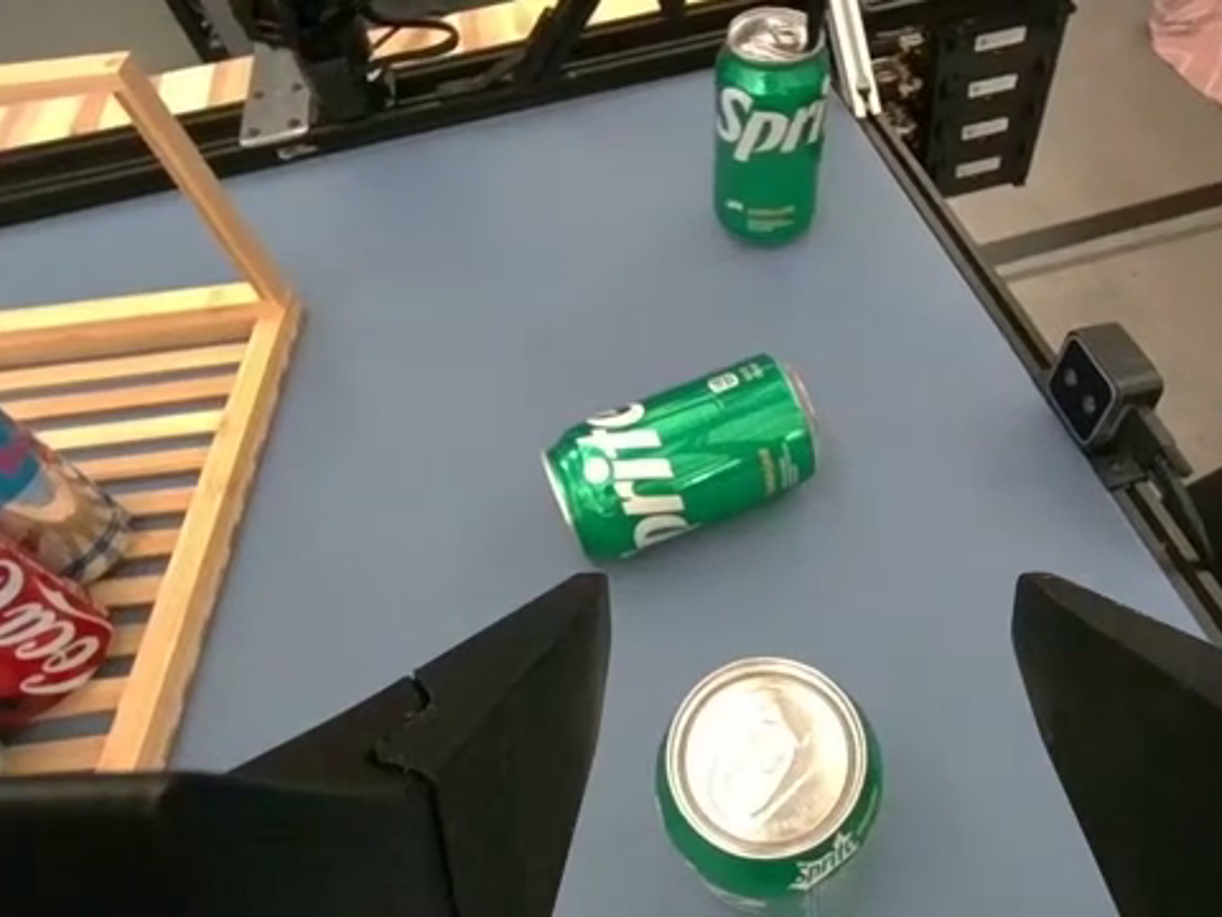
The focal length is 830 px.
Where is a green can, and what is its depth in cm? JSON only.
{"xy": [770, 72], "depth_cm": 43.9}
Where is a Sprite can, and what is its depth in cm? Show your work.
Position in the image: (770, 752)
Edges: (663, 749), (875, 822)
Apparent size = √((875 - 663)² + (822 - 749)²) = 224 px
True size ≈ 6.1 cm
Depth = focal length × true size / apparent size = 830 × 6.1 / 224 = 22.6 cm
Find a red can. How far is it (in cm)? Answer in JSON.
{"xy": [11, 627], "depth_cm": 33.7}
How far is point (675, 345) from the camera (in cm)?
49.6
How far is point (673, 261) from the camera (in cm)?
54.4
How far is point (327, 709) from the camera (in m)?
0.370
